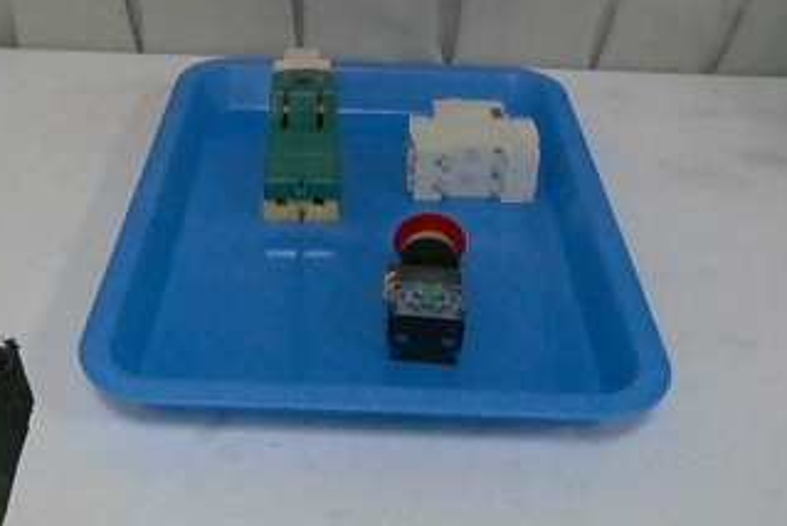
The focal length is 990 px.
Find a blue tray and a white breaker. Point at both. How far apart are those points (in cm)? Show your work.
Blue tray: pixel (228, 307), depth ≈ 50.4 cm
White breaker: pixel (474, 151), depth ≈ 57.6 cm
Difference across the image ≈ 15.8 cm
Depth difference = 57.6 - 50.4 = 7.2 cm
Total distance = √(difference across the image² + depth difference²) = √(15.8² + 7.2²) = 17.4 cm
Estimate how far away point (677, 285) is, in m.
0.528
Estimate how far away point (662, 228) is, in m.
0.572
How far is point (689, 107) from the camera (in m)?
0.702
